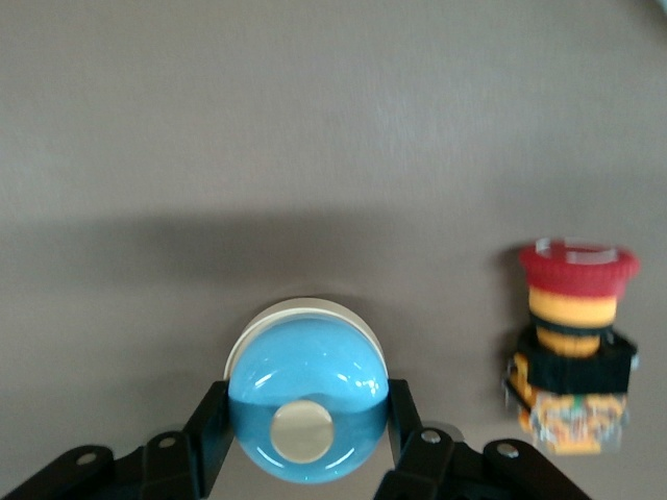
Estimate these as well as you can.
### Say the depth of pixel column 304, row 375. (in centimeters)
roughly 12.1 centimeters

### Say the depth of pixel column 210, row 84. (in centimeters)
roughly 14.9 centimeters

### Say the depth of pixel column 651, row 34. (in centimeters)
roughly 14.9 centimeters

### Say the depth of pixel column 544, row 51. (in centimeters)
roughly 15.0 centimeters

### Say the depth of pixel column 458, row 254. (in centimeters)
roughly 16.2 centimeters

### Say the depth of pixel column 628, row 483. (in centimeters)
roughly 18.0 centimeters

